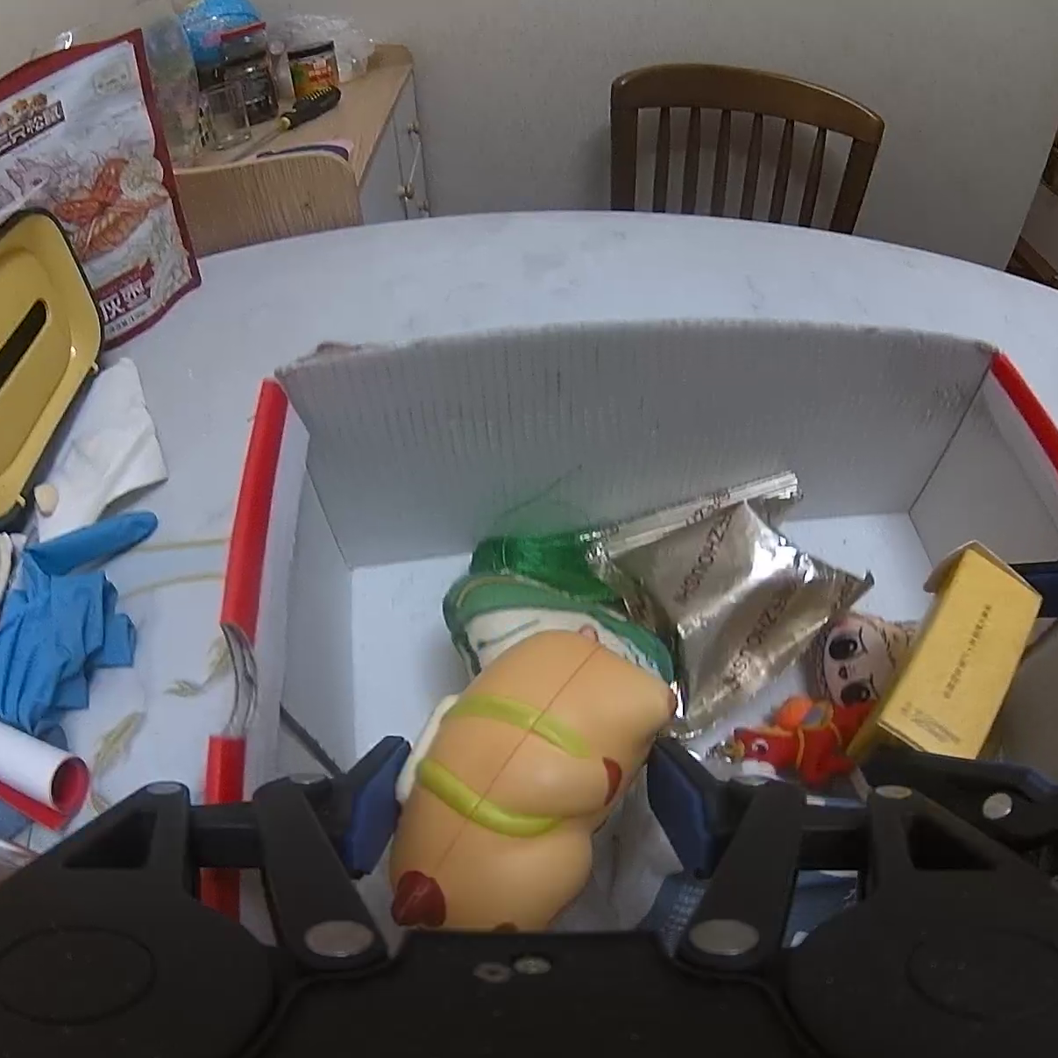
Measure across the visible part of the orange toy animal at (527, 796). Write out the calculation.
Actual size: about 3.6 cm
Opposite edges: (430, 746), (592, 830)
Size in the image = sqrt((592 - 430)^2 + (830 - 746)^2) = 182 px
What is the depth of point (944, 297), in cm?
40.6
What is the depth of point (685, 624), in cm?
22.5
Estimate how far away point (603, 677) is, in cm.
12.7
